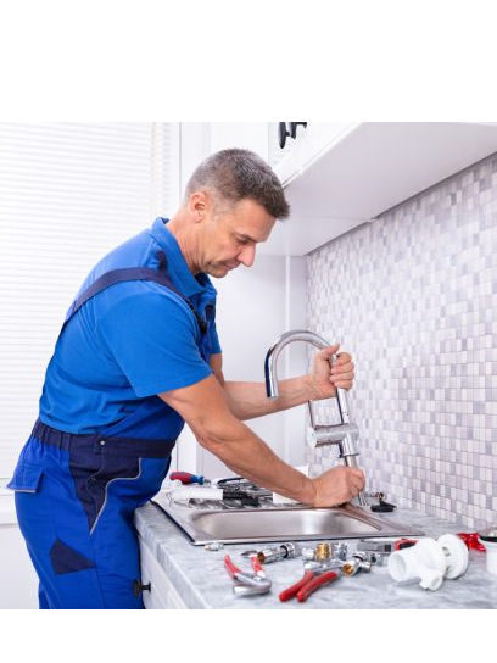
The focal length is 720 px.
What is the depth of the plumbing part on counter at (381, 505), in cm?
162.8
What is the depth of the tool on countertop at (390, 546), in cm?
113.1
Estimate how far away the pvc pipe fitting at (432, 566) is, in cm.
96.2
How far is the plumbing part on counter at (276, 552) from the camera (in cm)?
110.2
